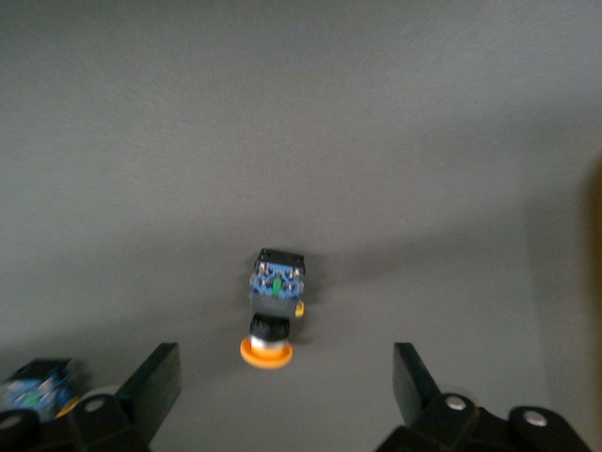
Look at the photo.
* **the spot at pixel (166,215) camera range:** 27 centimeters.
* **camera depth of the spot at pixel (394,176):** 26 centimeters.
* **camera-to-spot at pixel (356,356) distance:** 30 centimeters.
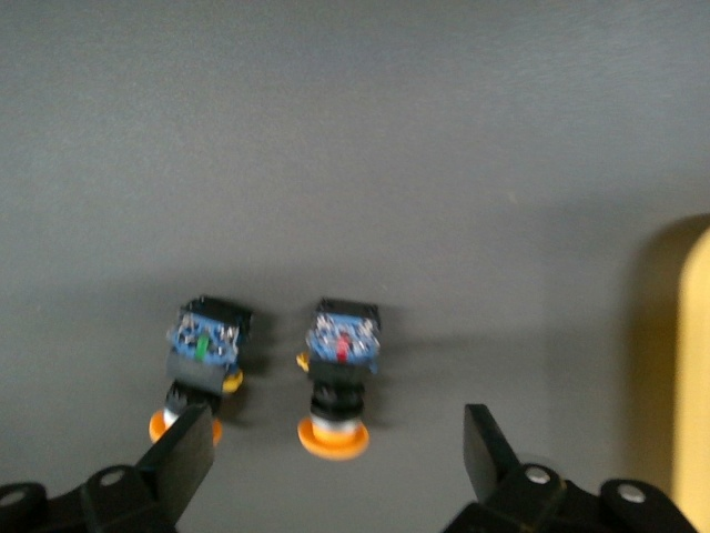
* **the spot at pixel (241,43) camera range:** 22 centimeters.
* **camera depth of the spot at pixel (165,291):** 25 centimeters.
* **camera-to-spot at pixel (528,167) distance:** 22 centimeters.
